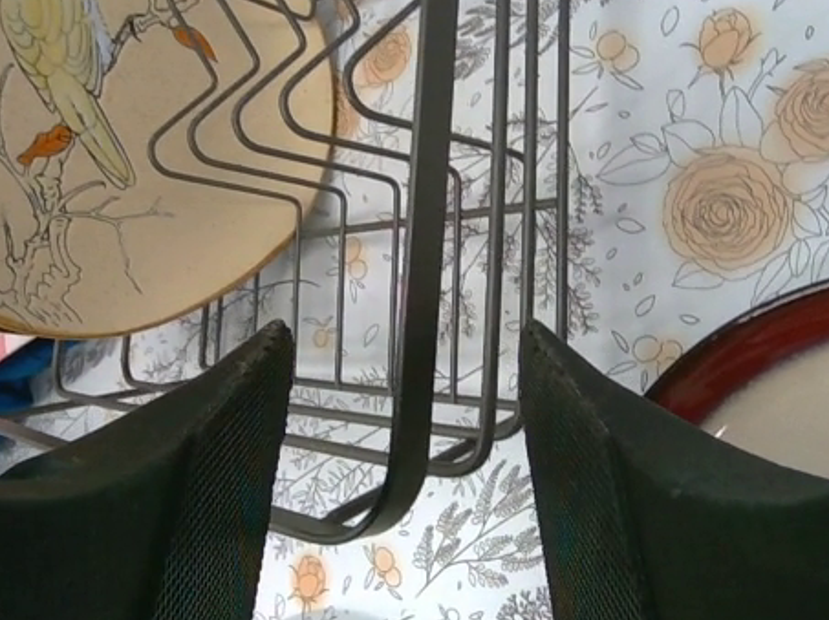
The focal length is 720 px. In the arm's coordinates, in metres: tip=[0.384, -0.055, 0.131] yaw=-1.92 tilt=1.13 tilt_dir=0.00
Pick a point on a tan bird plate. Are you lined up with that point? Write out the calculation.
Tan bird plate: at (10, 52)
Going straight down, the gripper lands at: (617, 340)
Gap right in the picture ≈ -0.153 m
Gap up in the picture ≈ 0.095 m
Picture right, in the arm's axes = (cos(yaw), sin(yaw)) = (cos(-1.92), sin(-1.92)) = (-0.342, -0.940)
Picture up, in the arm's axes = (-sin(yaw), cos(yaw)) = (0.940, -0.342)
Move = gap right × picture right + gap up × picture up = -0.153 × (-0.342, -0.940) + 0.095 × (0.940, -0.342) = (0.142, 0.111) m
Target = tip + move = (0.384, -0.055) + (0.142, 0.111) = (0.526, 0.056) m
Length of the move = √(0.142² + 0.111²) = 0.180 m
Lined up (within 0.02 m)? 0.180 ≥ 0.02, so no
